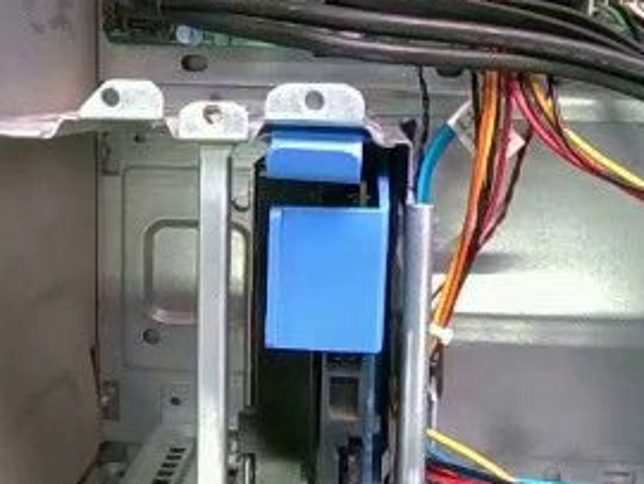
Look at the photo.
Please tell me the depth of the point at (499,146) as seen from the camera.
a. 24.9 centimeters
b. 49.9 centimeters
a. 24.9 centimeters
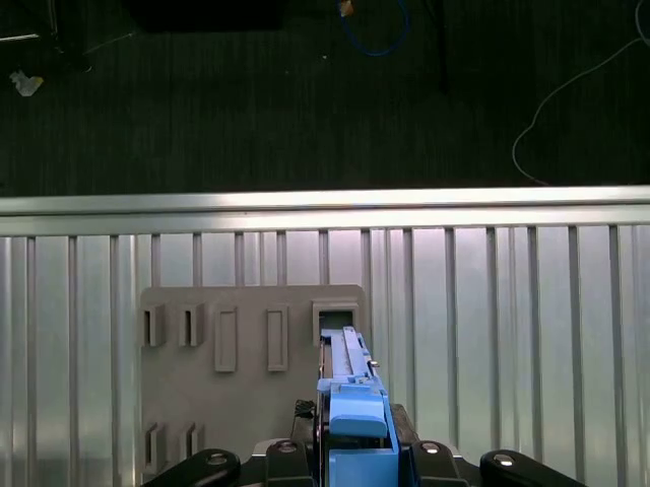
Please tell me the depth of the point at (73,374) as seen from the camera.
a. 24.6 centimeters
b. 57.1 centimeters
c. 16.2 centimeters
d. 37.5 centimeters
d. 37.5 centimeters
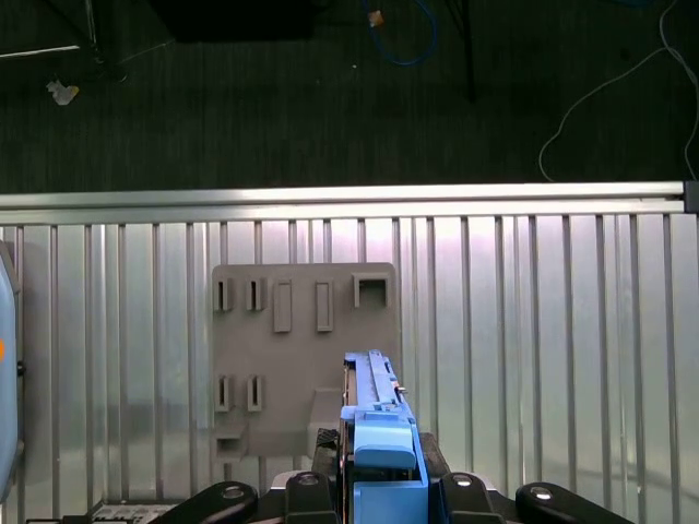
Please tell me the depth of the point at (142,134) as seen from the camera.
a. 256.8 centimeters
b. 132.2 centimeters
b. 132.2 centimeters
